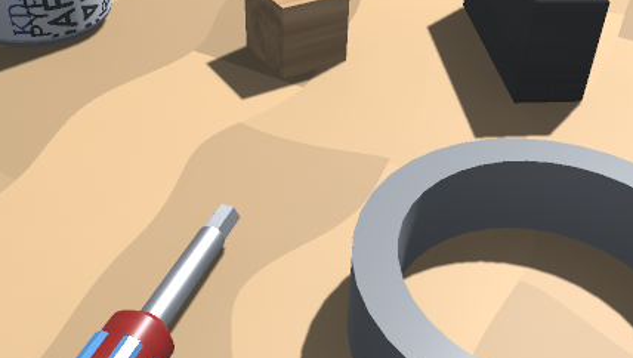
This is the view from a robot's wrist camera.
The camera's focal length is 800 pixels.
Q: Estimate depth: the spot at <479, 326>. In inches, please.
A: 7.7 inches
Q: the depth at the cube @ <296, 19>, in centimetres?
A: 27.3 centimetres
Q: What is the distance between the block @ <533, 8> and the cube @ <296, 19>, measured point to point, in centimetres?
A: 7.8 centimetres
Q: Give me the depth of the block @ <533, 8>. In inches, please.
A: 10.0 inches
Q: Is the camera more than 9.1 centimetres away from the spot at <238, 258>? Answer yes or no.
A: yes
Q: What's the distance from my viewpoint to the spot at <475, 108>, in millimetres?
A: 273 millimetres
